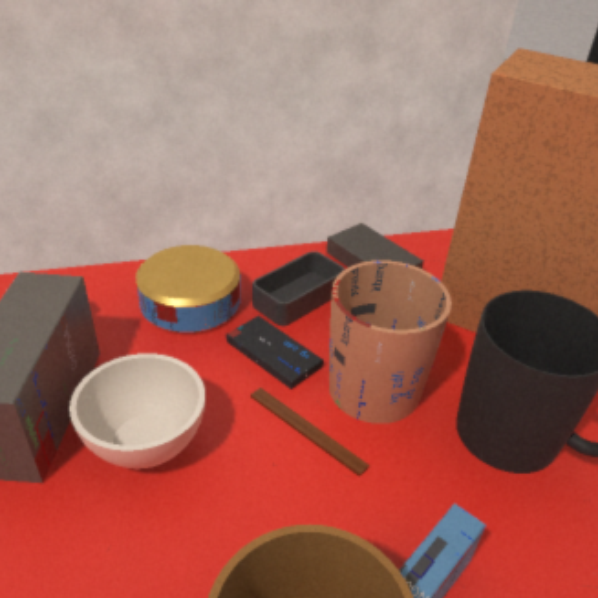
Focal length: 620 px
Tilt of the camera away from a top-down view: 52°
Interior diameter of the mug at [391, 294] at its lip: 73 mm
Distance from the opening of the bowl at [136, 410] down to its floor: 39 mm
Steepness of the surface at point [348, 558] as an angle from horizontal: 89°
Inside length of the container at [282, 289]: 74 mm
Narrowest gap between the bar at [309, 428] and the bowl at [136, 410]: 49 mm
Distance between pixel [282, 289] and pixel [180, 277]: 95 mm
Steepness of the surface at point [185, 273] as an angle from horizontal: 0°
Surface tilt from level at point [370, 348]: 88°
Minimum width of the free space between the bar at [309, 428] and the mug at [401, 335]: 27 mm
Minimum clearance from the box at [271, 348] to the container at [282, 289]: 10 mm
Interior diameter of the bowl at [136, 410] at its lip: 75 mm
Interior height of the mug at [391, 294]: 86 mm
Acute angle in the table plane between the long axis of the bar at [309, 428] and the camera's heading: 50°
